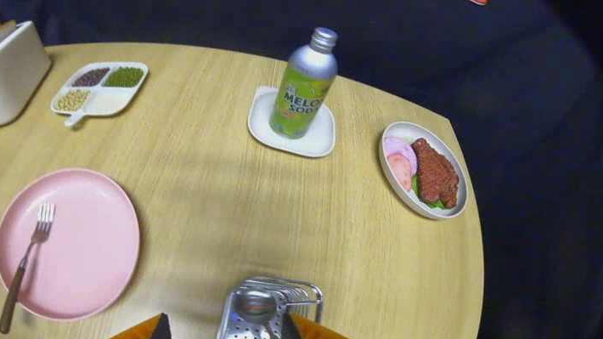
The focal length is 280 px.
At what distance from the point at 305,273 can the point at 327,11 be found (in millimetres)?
560

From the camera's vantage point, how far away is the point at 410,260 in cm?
36.4

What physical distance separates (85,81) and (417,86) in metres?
0.73

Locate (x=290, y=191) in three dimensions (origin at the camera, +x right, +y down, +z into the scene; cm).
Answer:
(-1.5, 3.3, 36.6)

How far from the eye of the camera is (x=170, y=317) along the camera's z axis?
0.748 feet

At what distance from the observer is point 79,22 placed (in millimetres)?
474

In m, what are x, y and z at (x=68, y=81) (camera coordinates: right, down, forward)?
(-0.394, -0.207, 0.348)

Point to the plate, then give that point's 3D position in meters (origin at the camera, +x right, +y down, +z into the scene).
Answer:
(84, 248), at (-0.240, 0.097, 0.230)

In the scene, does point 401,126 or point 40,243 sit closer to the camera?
point 40,243

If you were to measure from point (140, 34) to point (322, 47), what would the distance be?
0.54 meters

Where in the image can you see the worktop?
(203, 172)

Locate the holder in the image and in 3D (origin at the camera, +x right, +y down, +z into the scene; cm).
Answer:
(262, 333), at (-3.0, 19.0, 23.6)

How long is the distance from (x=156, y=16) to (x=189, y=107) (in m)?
0.36

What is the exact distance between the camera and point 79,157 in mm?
294

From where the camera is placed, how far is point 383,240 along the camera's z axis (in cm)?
36.7

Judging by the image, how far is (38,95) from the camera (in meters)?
0.33

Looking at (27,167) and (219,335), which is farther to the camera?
(27,167)

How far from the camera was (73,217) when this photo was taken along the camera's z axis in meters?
0.24

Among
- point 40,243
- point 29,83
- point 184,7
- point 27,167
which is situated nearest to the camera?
point 40,243

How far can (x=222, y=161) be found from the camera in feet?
1.19
